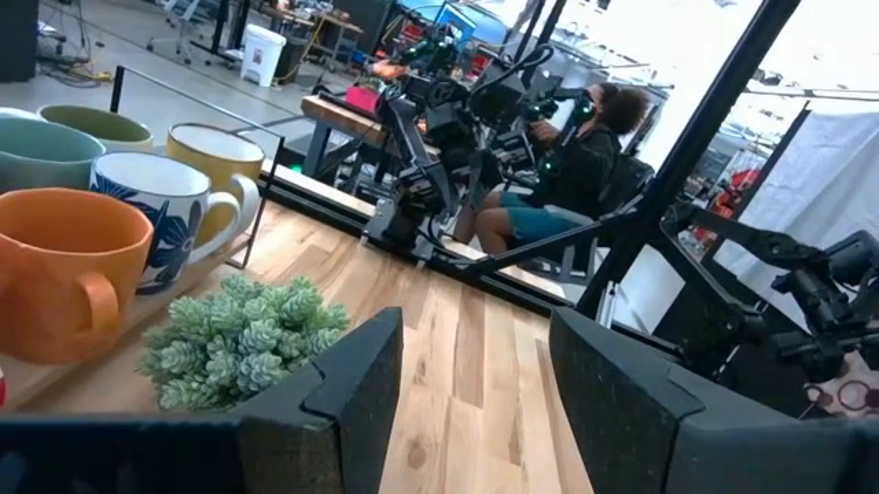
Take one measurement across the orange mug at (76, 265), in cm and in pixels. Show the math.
Physical size ≈ 12.2 cm
Edge pixels: (76, 191), (76, 361)
Size in the image = 361 − 191 = 170 px
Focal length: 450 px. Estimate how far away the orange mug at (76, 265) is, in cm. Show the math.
Depth = focal length × physical size / size in the image = 450 × 12.2 / 170 = 32.3 cm
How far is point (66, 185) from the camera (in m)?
0.349
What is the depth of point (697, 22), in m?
3.839
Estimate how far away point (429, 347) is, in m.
0.584
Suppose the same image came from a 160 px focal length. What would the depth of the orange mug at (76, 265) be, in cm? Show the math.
Depth = focal length × physical size / size in the image = 160 × 12.2 / 170 = 11.5 cm
